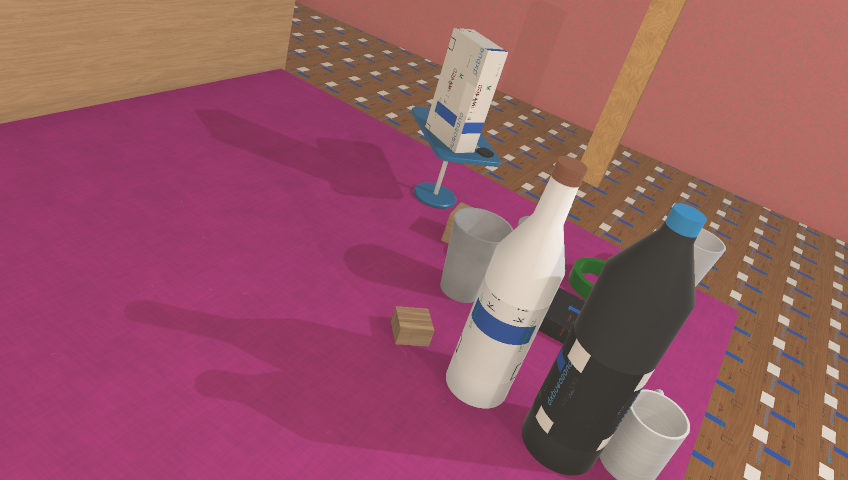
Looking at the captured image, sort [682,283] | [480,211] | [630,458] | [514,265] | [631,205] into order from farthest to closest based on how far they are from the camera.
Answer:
[631,205], [480,211], [630,458], [514,265], [682,283]

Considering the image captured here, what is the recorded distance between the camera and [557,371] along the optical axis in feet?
2.18

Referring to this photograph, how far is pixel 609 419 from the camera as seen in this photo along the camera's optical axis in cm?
64.8

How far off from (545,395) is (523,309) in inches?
3.88

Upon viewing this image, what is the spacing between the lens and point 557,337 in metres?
0.88

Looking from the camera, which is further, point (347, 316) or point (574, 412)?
point (347, 316)

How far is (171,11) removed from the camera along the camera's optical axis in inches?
43.76

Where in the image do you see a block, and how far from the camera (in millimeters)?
(412, 326), 786 millimeters

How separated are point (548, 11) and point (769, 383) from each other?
87.49 inches

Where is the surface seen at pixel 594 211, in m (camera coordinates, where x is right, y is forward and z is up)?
(0.727, 2.764, 0.122)

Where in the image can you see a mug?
(642,444)

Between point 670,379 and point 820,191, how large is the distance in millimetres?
2861

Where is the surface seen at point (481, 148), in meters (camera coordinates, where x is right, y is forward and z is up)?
(0.091, 1.027, 0.145)

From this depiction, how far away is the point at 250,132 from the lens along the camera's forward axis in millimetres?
1142

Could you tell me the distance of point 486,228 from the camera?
0.90m

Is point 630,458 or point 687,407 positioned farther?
point 687,407

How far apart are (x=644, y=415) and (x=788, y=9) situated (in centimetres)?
293.0

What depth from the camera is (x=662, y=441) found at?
664 millimetres

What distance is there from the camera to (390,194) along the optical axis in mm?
1092
